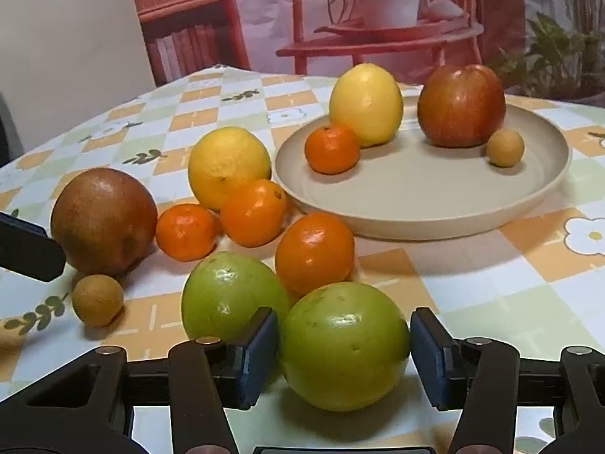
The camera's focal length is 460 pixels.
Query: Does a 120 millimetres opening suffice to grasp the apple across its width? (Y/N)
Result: Y
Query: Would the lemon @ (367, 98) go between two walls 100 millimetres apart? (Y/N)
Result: Y
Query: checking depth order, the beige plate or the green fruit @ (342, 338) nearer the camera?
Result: Looks like the green fruit.
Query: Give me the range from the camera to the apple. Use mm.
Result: About 306 millimetres.
